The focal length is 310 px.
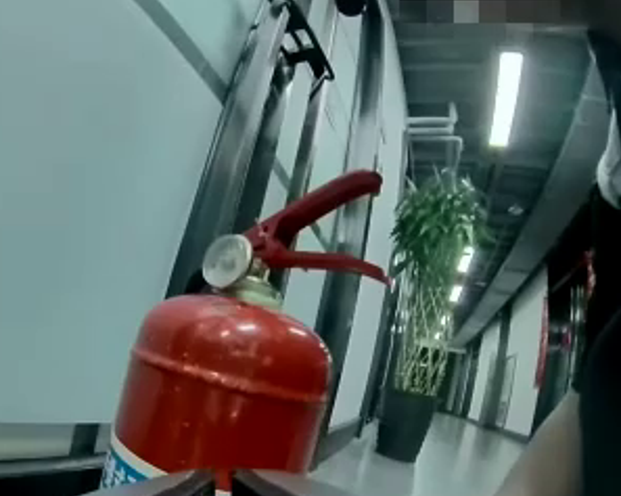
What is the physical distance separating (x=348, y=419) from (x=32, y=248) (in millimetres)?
1725

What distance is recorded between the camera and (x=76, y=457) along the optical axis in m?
0.272

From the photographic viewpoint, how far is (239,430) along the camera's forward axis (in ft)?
0.405

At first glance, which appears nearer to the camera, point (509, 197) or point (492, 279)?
point (509, 197)

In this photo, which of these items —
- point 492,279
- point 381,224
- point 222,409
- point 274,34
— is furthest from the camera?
point 492,279

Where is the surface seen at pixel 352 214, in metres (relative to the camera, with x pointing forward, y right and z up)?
(1.276, 0.162, 0.130)

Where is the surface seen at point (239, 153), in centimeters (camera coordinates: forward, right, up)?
(50.8, -10.9, 15.4)

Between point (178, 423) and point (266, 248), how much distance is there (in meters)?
0.113

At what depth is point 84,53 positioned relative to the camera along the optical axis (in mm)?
295

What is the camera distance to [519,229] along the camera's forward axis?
4.227 metres

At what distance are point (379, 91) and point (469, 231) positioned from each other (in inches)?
30.76

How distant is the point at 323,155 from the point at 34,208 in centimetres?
87.8

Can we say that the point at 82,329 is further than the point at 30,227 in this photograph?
Yes

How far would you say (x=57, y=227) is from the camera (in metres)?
0.274

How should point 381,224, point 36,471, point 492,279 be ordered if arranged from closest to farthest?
point 36,471, point 381,224, point 492,279

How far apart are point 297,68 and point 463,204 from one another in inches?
48.85

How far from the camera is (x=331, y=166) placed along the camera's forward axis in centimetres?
111.1

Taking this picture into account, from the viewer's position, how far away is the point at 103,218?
1.083ft

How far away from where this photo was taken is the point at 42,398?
24.1 cm

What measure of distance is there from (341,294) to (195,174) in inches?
32.47

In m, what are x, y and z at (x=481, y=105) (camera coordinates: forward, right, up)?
(2.838, 1.567, 1.317)

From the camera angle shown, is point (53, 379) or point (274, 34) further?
point (274, 34)

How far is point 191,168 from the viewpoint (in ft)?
1.559
